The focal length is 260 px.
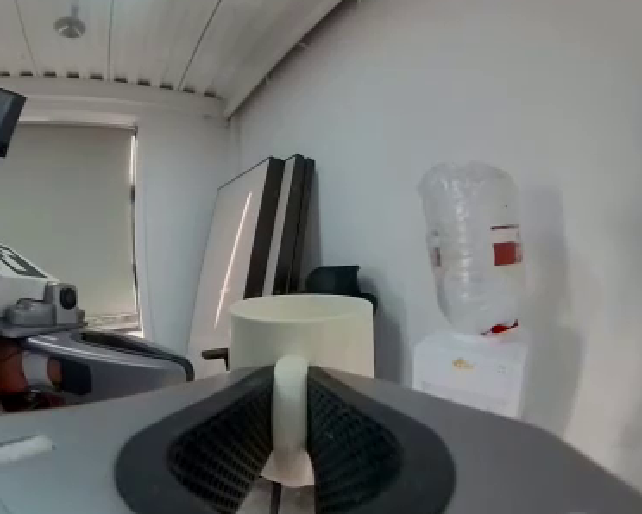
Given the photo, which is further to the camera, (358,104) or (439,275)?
(358,104)

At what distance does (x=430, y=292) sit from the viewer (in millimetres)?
1119

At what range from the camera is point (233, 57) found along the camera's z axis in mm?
1782

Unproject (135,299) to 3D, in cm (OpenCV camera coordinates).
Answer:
(-170.8, 41.4, 207.2)

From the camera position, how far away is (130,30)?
46.73 inches

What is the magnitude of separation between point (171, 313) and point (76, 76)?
233.8cm

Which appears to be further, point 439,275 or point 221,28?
point 221,28

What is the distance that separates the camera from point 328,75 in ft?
4.85

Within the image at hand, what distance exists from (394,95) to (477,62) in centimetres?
42.7

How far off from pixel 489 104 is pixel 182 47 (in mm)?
2149

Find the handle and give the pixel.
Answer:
[287, 413]

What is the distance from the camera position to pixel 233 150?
2.46 metres

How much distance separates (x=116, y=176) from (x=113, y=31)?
1251 millimetres

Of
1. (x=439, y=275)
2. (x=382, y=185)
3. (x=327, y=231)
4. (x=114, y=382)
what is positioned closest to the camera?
(x=114, y=382)

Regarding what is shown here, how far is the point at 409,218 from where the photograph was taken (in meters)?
1.18

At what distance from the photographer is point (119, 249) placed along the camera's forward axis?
197.5 centimetres

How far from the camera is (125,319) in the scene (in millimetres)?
2000

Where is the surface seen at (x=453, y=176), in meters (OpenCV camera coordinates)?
(0.350, -0.207, 0.637)
